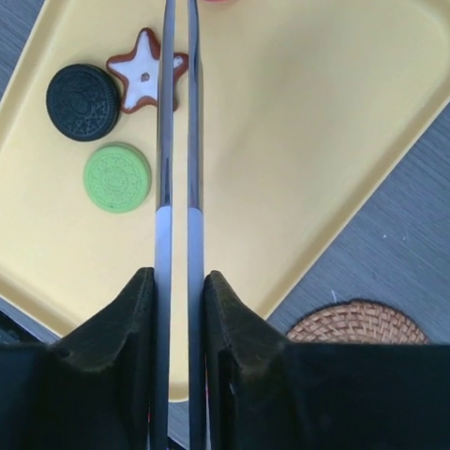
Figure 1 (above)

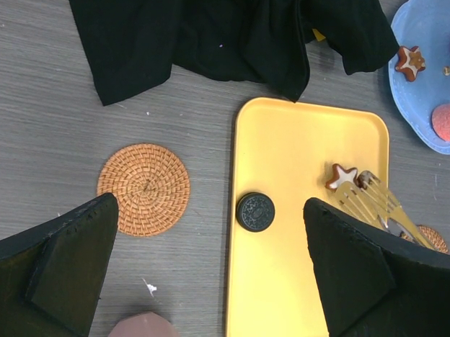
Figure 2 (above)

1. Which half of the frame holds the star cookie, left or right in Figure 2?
Right.
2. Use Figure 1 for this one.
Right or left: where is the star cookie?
Left.
